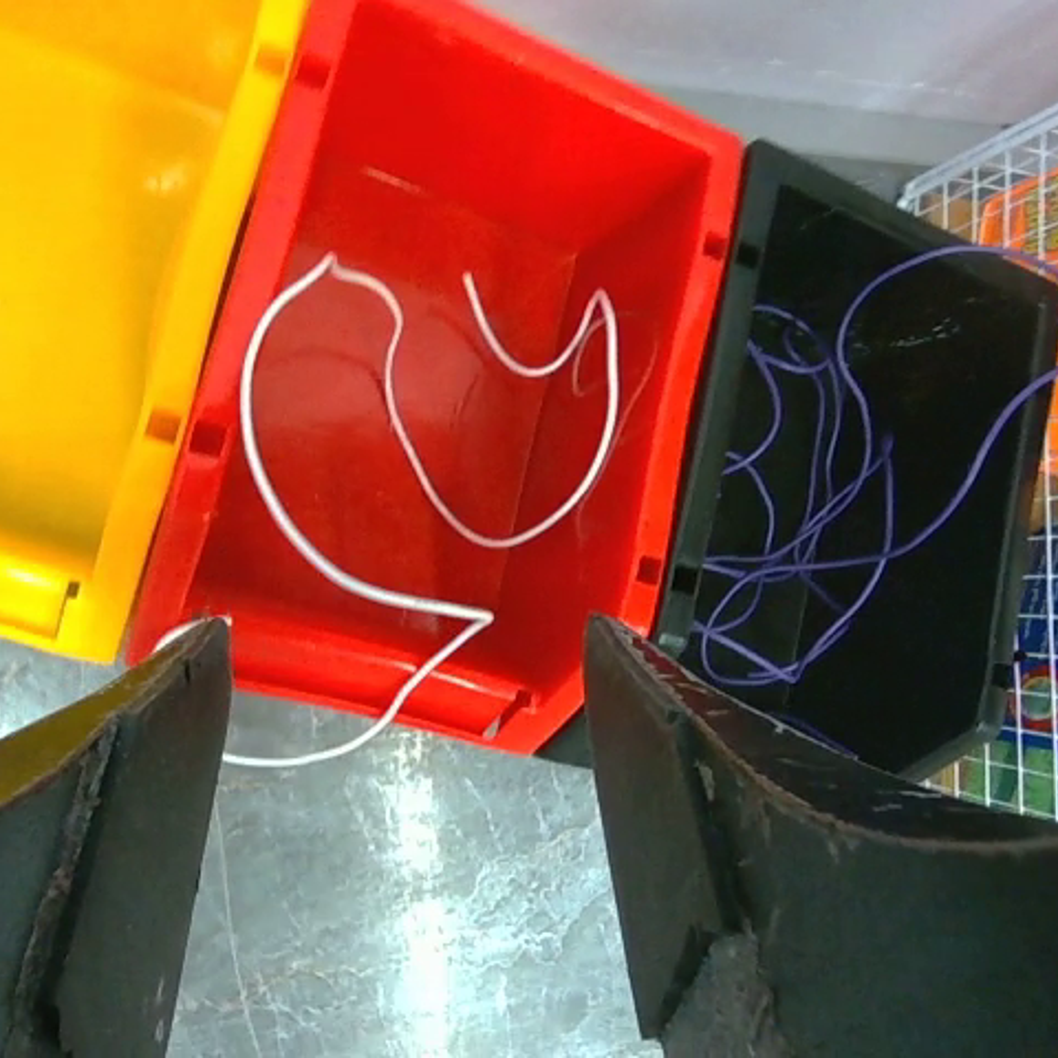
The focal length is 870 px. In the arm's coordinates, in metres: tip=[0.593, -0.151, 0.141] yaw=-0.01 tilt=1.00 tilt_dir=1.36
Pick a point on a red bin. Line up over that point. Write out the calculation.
Red bin: at (444, 144)
Spot straight below the gripper: (317, 637)
Error right in the image ≈ 0.038 m
Error up in the image ≈ 0.145 m
Image right, in the arm's axes = (cos(yaw), sin(yaw)) = (cos(-0.01), sin(-0.01)) = (1.000, -0.010)
Image up, in the arm's axes = (-sin(yaw), cos(yaw)) = (0.010, 1.000)
Move = error right · image right + error up · image up = 0.038 · (1.000, -0.010) + 0.145 · (0.010, 1.000) = (0.039, 0.145) m
Goal = tip + move = (0.593, -0.151) + (0.039, 0.145) = (0.632, -0.006) m
Distance to move = √(0.039² + 0.145²) = 0.150 m
Lined up before the move (within 0.02 m)? 0.150 ≥ 0.02, so no
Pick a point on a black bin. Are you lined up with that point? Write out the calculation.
Black bin: at (955, 336)
Spot straight below the gripper: (317, 637)
Error right in the image ≈ 0.212 m
Error up in the image ≈ 0.097 m
Image right, in the arm's axes = (cos(yaw), sin(yaw)) = (cos(-0.01), sin(-0.01)) = (1.000, -0.010)
Image up, in the arm's axes = (-sin(yaw), cos(yaw)) = (0.010, 1.000)
Move = error right · image right + error up · image up = 0.212 · (1.000, -0.010) + 0.097 · (0.010, 1.000) = (0.213, 0.095) m
Goal = tip + move = (0.593, -0.151) + (0.213, 0.095) = (0.806, -0.056) m
Distance to move = √(0.213² + 0.095²) = 0.233 m
Lined up (within 0.02 m)? 0.233 ≥ 0.02, so no
